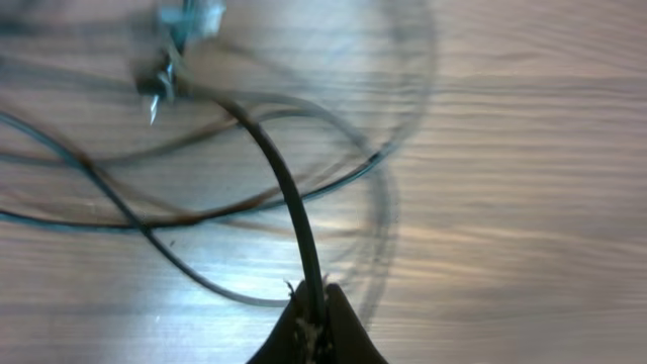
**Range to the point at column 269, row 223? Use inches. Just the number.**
8.2

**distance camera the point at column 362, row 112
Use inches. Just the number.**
7.6

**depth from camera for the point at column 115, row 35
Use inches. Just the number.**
6.2

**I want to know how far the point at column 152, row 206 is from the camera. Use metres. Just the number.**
0.190

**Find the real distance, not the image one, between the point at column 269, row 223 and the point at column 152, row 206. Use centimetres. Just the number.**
6.9

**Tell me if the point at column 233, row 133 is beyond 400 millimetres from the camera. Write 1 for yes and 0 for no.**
0

